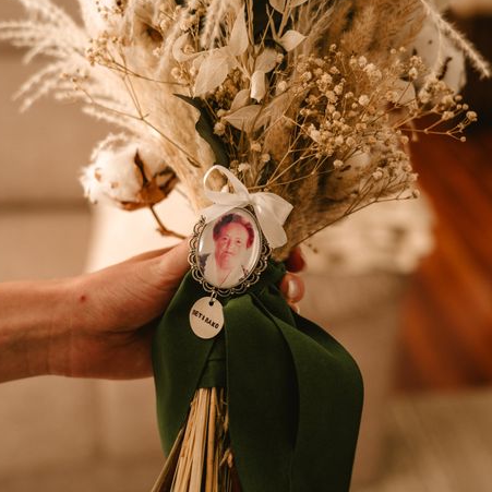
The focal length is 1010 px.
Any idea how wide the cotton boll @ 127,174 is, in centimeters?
Approximately 4 centimetres.
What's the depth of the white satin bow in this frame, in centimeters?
That's 39 centimetres.
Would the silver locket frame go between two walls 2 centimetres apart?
no
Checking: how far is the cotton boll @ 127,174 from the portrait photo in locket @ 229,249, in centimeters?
roughly 6 centimetres
